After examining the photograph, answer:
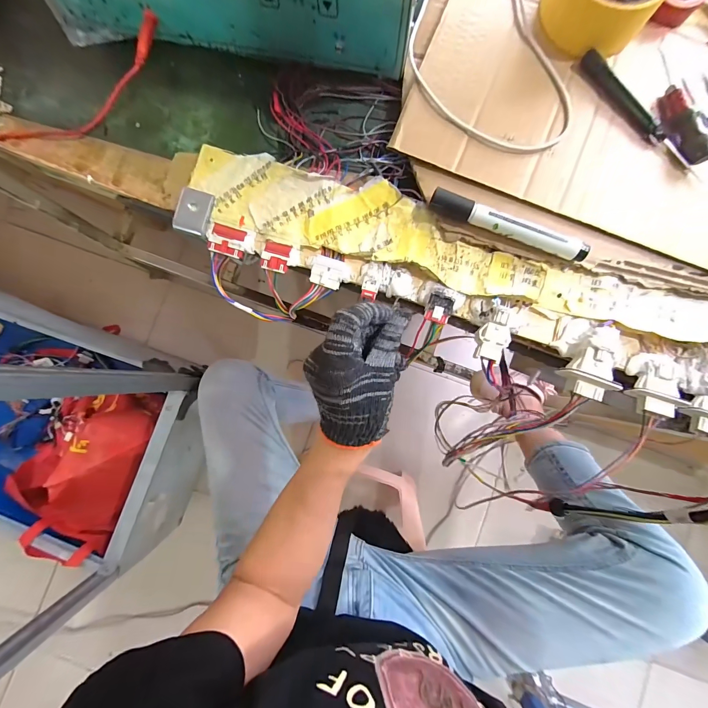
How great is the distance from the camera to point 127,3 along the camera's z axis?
28.4 centimetres

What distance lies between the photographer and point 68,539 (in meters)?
0.71

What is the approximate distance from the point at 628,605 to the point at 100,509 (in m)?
0.99

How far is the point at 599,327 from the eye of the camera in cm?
27.1

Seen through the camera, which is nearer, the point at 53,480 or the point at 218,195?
the point at 218,195

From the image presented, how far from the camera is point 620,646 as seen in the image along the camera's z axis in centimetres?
41.7

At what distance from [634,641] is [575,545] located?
10.9 centimetres

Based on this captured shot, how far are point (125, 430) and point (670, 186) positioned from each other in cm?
106.1

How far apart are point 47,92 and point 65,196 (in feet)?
1.68

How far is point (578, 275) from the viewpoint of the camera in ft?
0.93

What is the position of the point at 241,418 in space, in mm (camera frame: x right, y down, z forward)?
(-188, 108, 553)

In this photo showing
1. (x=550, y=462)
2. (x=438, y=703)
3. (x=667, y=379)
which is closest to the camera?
(x=438, y=703)

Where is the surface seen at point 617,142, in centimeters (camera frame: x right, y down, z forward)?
(22.8, -18.3, 28.6)

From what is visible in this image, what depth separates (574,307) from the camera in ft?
0.93

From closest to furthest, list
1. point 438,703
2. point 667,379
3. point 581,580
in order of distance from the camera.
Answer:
1. point 438,703
2. point 667,379
3. point 581,580

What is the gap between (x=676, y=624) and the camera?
39.7cm

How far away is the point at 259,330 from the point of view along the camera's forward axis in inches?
44.47

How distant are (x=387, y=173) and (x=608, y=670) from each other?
1.63 m

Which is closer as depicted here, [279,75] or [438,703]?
[438,703]

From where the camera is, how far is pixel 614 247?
10.93 inches

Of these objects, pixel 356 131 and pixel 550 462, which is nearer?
pixel 356 131

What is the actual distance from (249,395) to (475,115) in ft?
1.67

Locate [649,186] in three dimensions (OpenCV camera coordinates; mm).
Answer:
(255, -144, 285)
